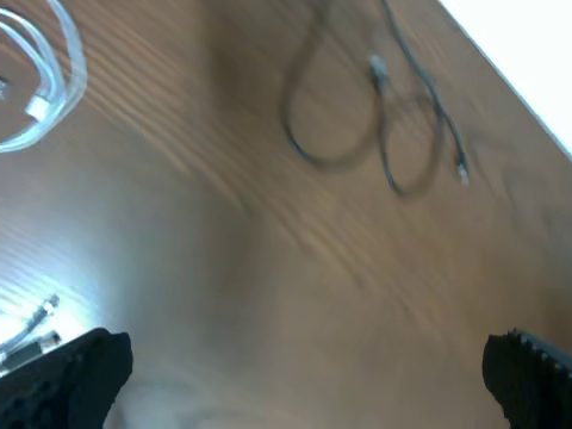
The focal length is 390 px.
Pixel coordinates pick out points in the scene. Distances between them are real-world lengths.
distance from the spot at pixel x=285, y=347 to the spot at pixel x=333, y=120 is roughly 26.1 cm
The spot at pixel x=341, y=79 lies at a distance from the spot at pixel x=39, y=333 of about 38.8 cm.
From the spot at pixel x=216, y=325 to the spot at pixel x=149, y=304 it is 7.0 cm.
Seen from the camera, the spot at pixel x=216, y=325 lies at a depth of 40.7 cm.
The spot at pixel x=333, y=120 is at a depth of 43.5 cm.
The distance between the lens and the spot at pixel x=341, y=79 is 43.4 cm.
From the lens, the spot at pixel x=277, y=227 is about 42.1 cm away.
